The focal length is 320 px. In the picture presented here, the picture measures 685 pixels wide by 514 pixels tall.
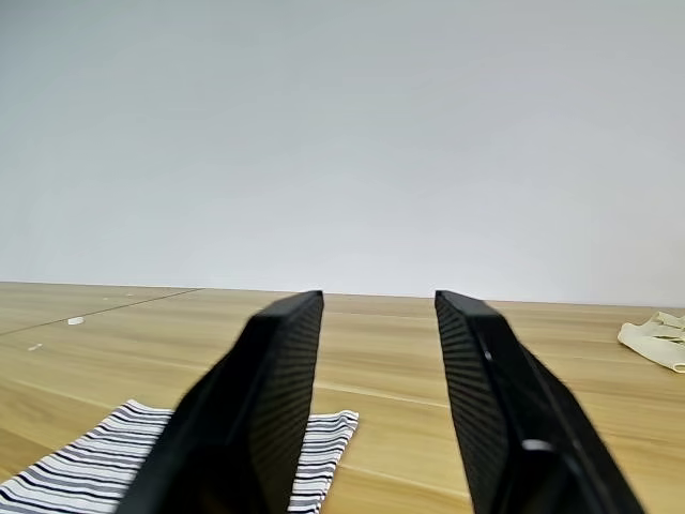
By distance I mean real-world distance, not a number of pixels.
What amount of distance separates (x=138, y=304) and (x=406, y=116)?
65.8 centimetres

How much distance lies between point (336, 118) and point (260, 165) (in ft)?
0.605

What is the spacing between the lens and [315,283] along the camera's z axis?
28.16 inches

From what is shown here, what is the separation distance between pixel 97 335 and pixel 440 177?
0.641m

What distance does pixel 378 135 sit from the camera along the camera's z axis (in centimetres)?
60.1

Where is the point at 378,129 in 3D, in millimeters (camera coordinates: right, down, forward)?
(52, -270, 599)

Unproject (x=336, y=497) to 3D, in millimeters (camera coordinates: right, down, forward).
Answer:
(-9, 148, 218)

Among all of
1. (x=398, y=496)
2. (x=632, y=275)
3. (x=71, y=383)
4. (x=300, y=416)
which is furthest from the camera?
(x=632, y=275)

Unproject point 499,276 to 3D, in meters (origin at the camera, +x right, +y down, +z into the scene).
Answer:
(0.283, 0.002, 0.617)

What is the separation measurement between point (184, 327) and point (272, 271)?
0.779 ft

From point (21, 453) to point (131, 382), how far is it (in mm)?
119

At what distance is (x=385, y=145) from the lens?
1.975 feet

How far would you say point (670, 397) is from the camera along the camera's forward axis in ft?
1.034

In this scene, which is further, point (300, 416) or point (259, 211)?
point (259, 211)

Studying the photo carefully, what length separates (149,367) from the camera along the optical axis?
0.410 meters

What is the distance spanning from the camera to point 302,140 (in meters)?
0.638

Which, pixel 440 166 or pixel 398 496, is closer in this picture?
pixel 398 496

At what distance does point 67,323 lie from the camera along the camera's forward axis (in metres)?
0.587

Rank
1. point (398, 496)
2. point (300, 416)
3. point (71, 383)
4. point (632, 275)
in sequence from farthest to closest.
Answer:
point (632, 275), point (71, 383), point (398, 496), point (300, 416)

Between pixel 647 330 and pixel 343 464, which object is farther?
pixel 647 330

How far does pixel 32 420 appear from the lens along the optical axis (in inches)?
12.10

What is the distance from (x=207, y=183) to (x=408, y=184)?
17.28 inches

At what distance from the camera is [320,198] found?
0.658 meters
